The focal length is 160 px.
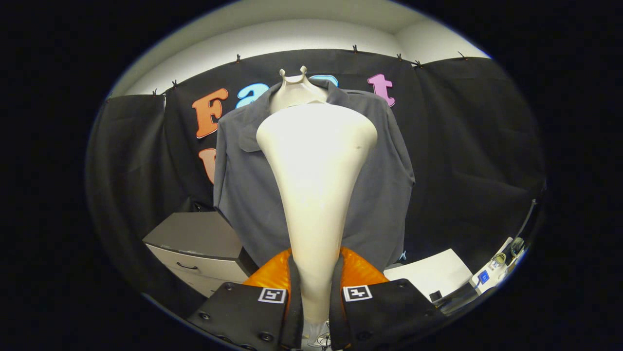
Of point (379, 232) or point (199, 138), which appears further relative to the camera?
point (199, 138)

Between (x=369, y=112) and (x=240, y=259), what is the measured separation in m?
0.550

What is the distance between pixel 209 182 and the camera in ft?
3.259

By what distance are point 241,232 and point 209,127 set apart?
0.926m

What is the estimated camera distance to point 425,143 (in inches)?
38.75

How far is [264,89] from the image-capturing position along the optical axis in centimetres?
79.9

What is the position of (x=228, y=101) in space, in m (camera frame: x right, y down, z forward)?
(-0.578, -0.576, 0.787)

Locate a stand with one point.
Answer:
(296, 90)

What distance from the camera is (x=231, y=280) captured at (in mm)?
358

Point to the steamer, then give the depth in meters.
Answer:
[316,185], 0.101 meters

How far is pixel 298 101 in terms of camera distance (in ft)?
0.998

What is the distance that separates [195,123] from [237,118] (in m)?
0.879

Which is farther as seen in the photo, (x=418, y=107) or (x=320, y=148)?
(x=418, y=107)

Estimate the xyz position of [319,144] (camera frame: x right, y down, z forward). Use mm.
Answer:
(2, -25, 100)

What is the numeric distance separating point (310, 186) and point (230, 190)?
291 millimetres

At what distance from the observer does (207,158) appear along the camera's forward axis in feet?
3.019

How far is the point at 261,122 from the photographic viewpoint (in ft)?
0.957

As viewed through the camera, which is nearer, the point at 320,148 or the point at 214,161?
the point at 320,148

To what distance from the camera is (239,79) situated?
0.741 m

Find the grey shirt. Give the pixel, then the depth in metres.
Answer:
(384, 195), 0.340 metres
